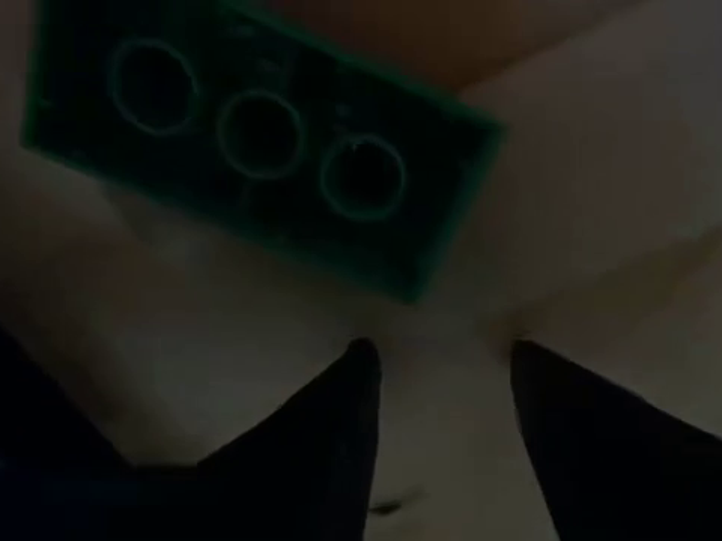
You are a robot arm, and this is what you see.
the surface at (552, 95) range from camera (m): 0.088
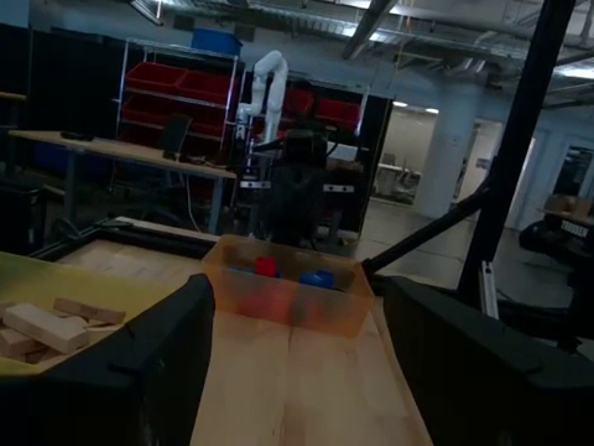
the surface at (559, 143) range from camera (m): 4.965
